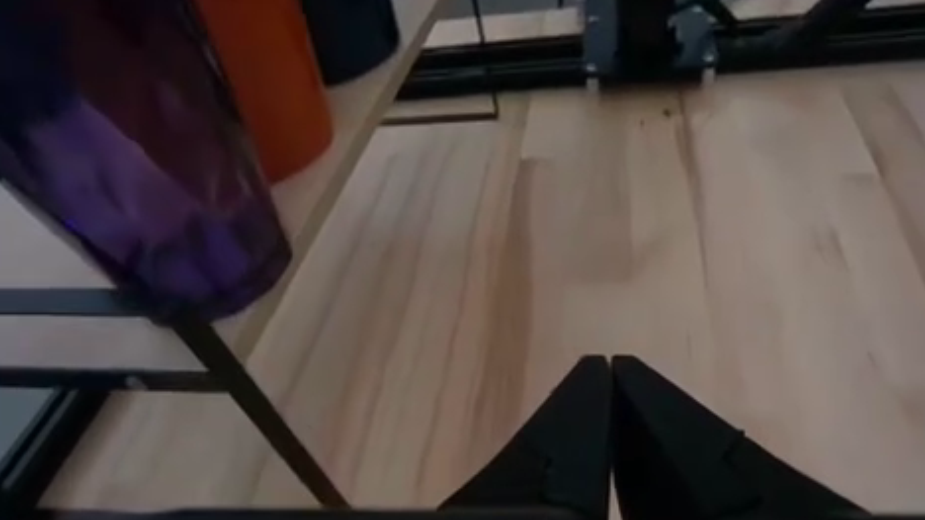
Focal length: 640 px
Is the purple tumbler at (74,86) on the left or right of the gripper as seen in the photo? left
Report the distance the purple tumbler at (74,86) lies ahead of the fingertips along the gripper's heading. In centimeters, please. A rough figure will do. 9 cm
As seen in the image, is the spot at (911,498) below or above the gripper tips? below
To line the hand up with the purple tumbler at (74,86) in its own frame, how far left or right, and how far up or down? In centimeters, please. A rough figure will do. 15 cm left and 5 cm up
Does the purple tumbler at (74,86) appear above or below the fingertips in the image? above
